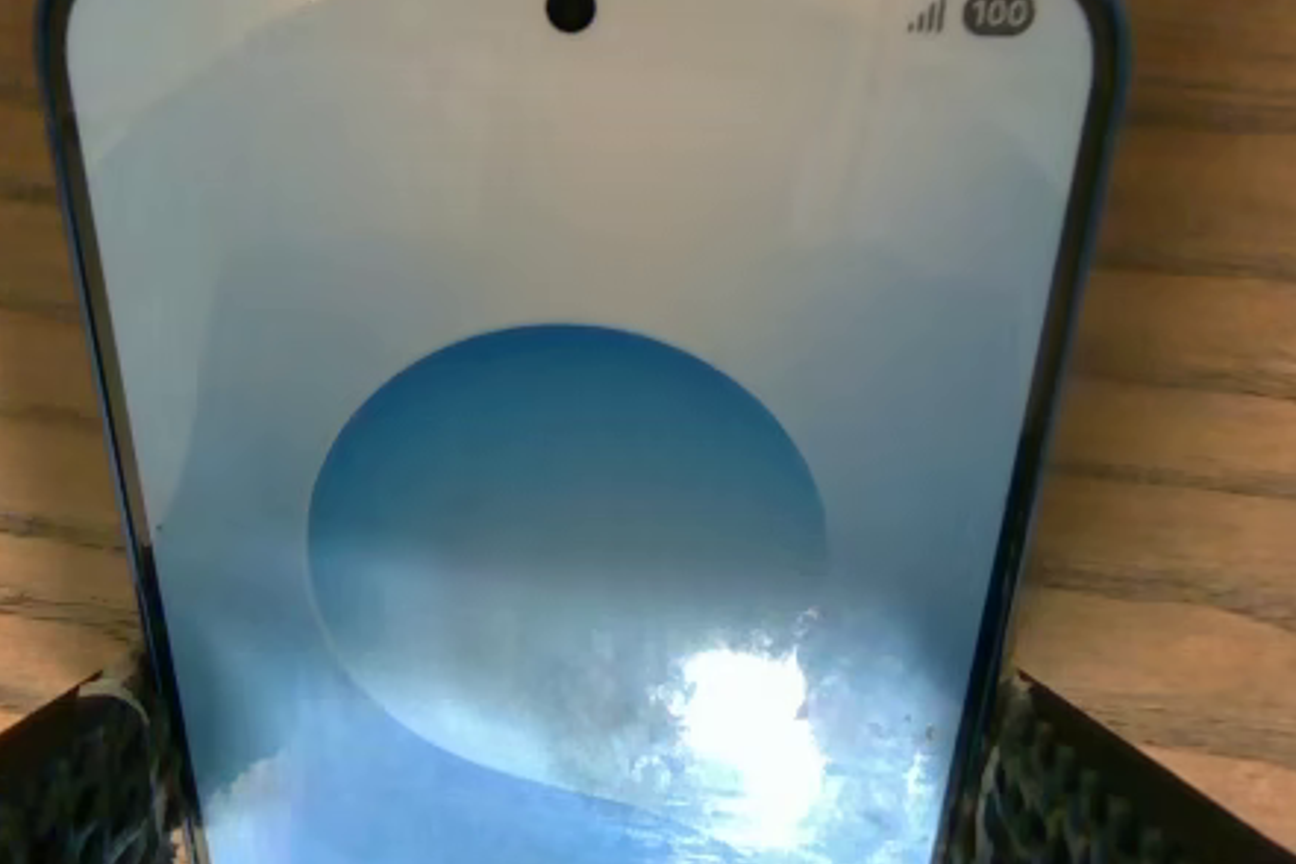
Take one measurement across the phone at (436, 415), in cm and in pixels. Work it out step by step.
Physical size ≈ 7.6 cm
Edge pixels: (107, 415), (1047, 415)
Apparent size = 1047 - 107 = 940 px
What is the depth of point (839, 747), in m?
0.089
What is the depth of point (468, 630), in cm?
8.5
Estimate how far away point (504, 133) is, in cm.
6.8
